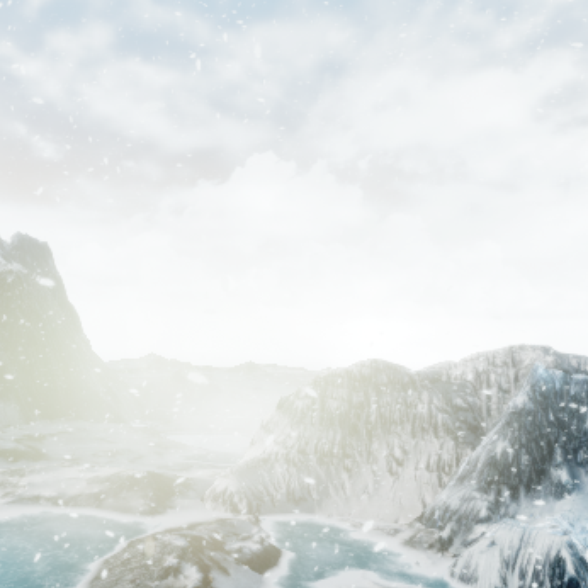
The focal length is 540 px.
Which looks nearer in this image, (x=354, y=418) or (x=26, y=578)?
(x=26, y=578)

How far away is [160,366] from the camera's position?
72511 mm

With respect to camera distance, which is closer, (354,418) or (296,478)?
(296,478)

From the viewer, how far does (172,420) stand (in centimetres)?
3632

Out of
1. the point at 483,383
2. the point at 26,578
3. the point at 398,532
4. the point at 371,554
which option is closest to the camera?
the point at 26,578

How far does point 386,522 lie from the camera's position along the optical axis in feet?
57.2

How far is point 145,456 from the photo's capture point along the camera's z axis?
2471cm

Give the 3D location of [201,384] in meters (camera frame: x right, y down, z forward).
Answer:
(-8.52, 8.38, 47.72)

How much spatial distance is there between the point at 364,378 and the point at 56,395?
21599mm

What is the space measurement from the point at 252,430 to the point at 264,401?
12409 mm

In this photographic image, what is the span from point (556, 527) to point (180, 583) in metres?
8.94

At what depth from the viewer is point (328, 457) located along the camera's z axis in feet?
66.0

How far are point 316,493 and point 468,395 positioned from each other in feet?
25.1

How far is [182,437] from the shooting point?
107ft

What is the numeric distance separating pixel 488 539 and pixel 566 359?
40.2ft

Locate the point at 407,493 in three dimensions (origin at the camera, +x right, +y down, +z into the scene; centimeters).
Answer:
(373, 691, 1880)

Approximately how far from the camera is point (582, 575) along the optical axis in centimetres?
1230

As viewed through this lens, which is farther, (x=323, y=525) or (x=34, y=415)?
(x=34, y=415)

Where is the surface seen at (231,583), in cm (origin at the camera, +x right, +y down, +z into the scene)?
(-136, 626, 1117)

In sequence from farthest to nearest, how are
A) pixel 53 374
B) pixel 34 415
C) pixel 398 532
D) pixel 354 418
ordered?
pixel 53 374
pixel 34 415
pixel 354 418
pixel 398 532

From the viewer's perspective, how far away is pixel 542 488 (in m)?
16.7

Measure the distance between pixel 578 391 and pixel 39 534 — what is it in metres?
17.9

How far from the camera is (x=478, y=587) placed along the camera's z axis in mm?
12756
